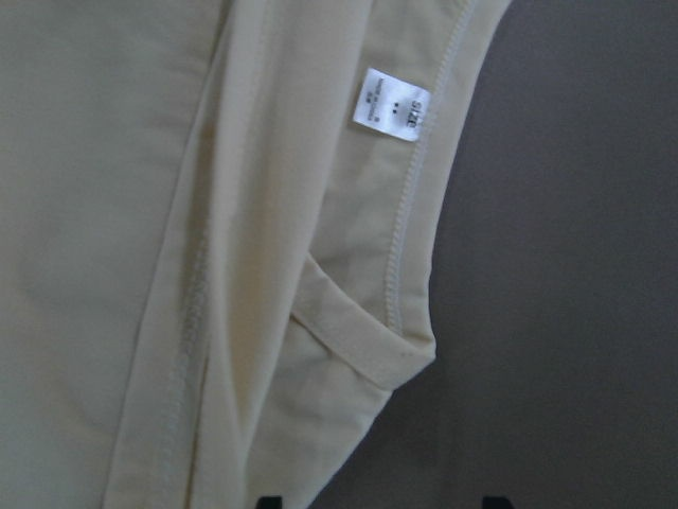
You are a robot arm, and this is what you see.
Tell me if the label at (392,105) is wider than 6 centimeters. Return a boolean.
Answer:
False
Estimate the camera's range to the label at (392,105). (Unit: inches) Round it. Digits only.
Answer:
7
